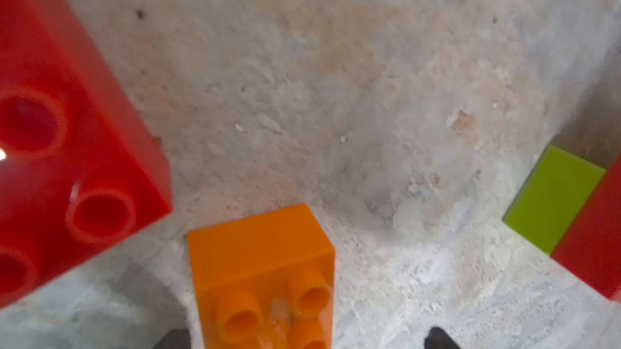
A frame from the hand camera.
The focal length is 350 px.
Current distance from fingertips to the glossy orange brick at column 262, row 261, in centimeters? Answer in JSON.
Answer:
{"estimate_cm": 3.5}
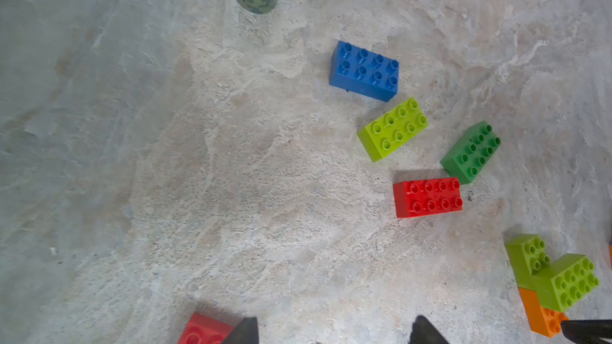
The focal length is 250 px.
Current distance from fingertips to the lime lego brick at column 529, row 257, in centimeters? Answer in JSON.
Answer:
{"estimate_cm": 26.1}
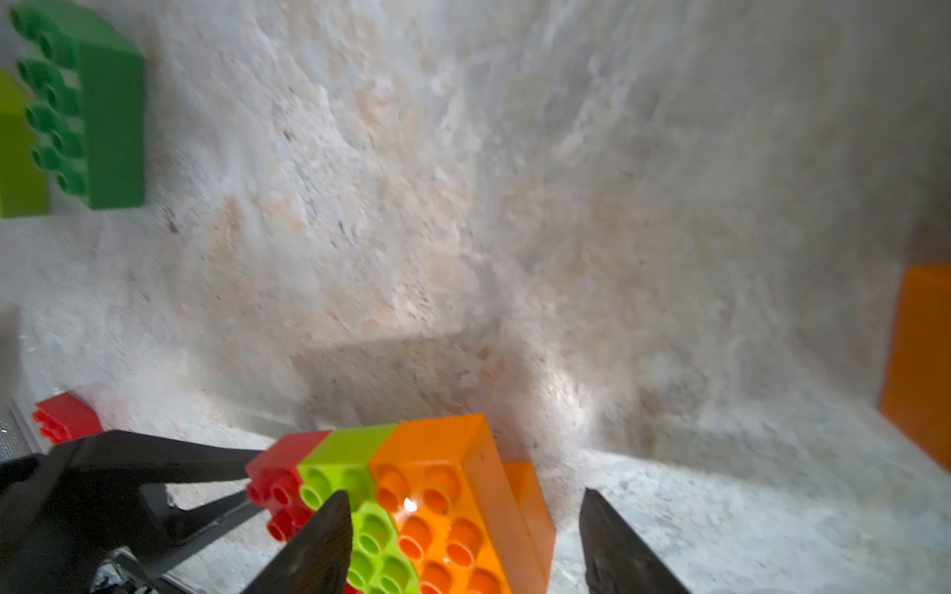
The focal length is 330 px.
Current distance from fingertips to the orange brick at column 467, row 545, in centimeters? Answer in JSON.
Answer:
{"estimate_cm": 1.0}
